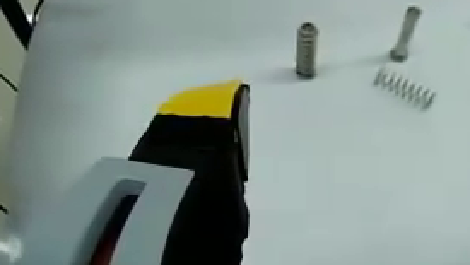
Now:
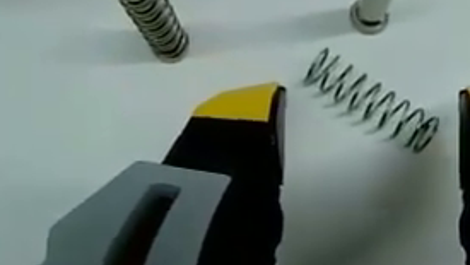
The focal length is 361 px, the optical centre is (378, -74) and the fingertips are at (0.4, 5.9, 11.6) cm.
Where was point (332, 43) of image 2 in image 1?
[383, 67]
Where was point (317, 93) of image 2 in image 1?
[381, 89]
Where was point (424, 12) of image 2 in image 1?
[425, 51]
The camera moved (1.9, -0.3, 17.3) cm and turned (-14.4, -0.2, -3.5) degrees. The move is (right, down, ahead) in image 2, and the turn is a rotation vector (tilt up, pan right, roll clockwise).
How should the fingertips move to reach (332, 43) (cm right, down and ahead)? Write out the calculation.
Match in image 1: (383, 67)
Lens distortion: too large to triangulate
Depth by eye ≈ 14.2 cm
Right of the camera ≈ -1.9 cm
Down from the camera ≈ 4.8 cm
Offset = (right, down, depth) - fingertips = (-1.9, 4.8, 14.2) - (0.4, 5.9, 11.6) = (-2.3, -1.1, 2.6) cm
If I closed now, would that point be between the fingertips? no
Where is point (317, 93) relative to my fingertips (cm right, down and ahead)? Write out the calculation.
Match in image 1: (381, 89)
Lens distortion: too large to triangulate
Depth by eye ≈ 12.6 cm
Right of the camera ≈ -2.3 cm
Down from the camera ≈ 6.4 cm
Offset = (right, down, depth) - fingertips = (-2.3, 6.4, 12.6) - (0.4, 5.9, 11.6) = (-2.7, 0.5, 1.0) cm
If I closed now, would that point be between the fingertips? maybe
